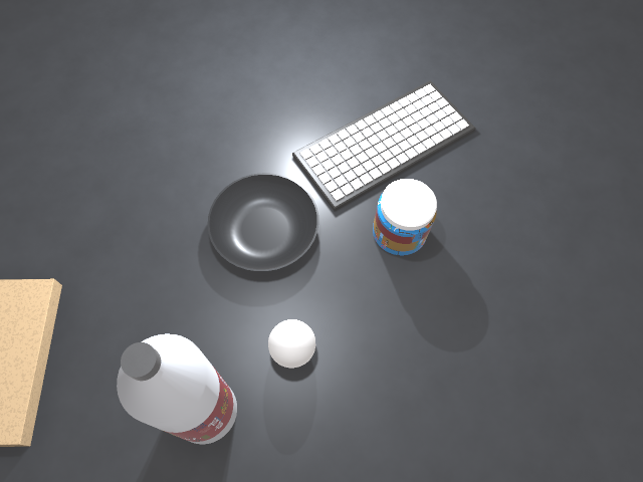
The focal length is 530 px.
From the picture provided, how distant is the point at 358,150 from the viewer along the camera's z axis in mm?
900

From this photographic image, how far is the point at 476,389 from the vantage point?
0.747m

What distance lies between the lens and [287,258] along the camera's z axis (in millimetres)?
810

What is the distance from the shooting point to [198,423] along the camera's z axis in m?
0.565

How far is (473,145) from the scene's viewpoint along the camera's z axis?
0.929 m

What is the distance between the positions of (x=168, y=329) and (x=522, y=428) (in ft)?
1.713

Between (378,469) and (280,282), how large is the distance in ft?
0.979

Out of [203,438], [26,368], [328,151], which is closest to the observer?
[203,438]

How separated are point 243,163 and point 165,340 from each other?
458 millimetres

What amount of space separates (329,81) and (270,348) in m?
0.526

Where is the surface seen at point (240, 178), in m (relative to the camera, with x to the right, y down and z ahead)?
(-0.131, -0.102, 0.853)

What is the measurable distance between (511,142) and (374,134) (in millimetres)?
246

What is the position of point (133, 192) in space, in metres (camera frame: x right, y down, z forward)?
(-0.314, -0.081, 0.876)

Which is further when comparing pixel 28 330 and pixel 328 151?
pixel 328 151

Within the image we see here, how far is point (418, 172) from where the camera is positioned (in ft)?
2.961

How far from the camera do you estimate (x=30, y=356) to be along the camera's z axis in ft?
2.387

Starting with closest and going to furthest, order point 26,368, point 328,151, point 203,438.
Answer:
point 203,438, point 26,368, point 328,151

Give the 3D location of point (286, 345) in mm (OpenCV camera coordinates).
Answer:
(-46, 141, 704)

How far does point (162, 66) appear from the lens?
99.5cm

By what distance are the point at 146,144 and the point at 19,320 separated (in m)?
0.352

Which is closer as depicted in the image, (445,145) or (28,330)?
(28,330)

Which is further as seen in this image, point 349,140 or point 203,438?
point 349,140

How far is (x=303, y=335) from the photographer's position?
28.06 inches
